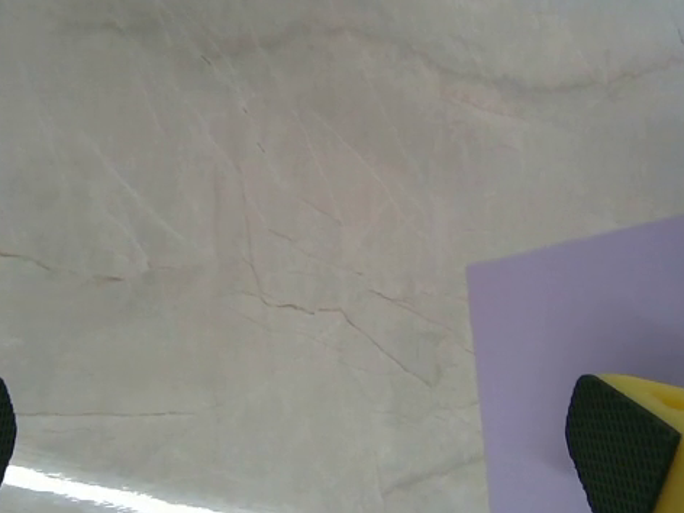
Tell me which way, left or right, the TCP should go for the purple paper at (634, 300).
right
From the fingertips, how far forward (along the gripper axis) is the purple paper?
18.3 cm
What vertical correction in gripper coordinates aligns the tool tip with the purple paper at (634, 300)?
down: 11.8 cm
